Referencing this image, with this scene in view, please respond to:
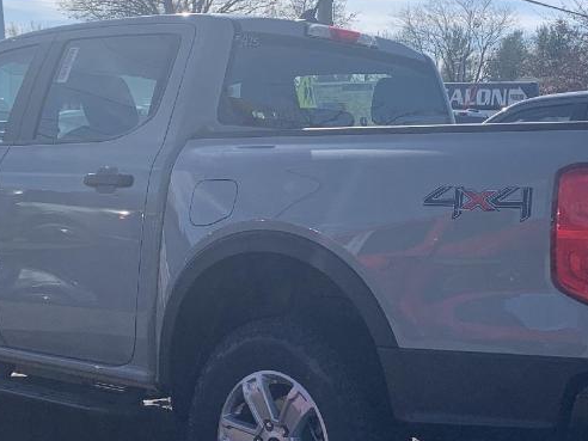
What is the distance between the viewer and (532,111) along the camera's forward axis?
835 cm

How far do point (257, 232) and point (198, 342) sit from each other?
677 mm

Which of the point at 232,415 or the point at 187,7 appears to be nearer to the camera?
the point at 232,415

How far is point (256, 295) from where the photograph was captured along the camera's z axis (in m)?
4.29

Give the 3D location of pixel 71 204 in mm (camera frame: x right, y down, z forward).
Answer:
(-885, -62, 4660)

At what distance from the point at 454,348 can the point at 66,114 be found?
2260mm

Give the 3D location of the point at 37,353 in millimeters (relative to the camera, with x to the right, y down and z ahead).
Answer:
(-1070, 554, 4906)

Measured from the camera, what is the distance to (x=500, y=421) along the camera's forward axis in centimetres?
345

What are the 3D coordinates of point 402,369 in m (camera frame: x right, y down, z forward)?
(0.33, 0.46, 3.59)

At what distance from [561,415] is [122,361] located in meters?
1.88

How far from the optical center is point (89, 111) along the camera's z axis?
16.1 feet

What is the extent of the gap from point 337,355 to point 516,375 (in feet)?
2.16

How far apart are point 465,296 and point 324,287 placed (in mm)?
633

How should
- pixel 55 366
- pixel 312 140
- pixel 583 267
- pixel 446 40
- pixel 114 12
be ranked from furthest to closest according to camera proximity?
1. pixel 446 40
2. pixel 114 12
3. pixel 55 366
4. pixel 312 140
5. pixel 583 267

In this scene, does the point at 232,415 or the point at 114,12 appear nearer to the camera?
the point at 232,415

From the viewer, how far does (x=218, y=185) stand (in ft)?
13.7

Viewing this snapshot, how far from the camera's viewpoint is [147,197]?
4398mm

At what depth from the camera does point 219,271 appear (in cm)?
417

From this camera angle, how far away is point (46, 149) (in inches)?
193

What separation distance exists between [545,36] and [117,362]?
53.6m

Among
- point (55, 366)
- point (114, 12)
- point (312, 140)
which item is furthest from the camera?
point (114, 12)

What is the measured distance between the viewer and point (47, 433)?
6006 mm
